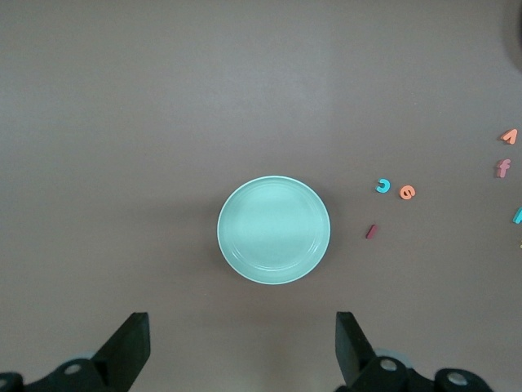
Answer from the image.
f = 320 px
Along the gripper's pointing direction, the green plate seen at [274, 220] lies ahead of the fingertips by 40.7 centimetres.
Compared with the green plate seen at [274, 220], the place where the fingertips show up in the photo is lower.
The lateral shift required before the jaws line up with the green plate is 2.9 centimetres to the right.
